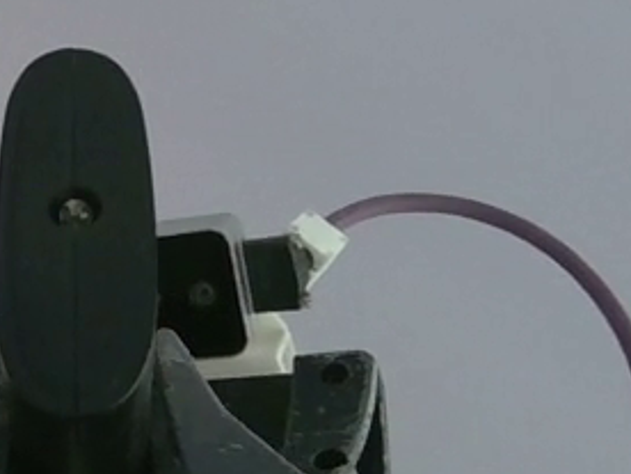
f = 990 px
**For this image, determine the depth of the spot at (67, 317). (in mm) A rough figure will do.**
87 mm

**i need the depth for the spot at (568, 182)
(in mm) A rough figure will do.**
834 mm

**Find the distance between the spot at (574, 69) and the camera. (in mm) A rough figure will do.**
839 mm

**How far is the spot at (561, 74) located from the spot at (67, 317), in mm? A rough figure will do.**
793 mm

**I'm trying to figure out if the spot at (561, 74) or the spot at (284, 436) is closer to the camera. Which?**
The spot at (284, 436)

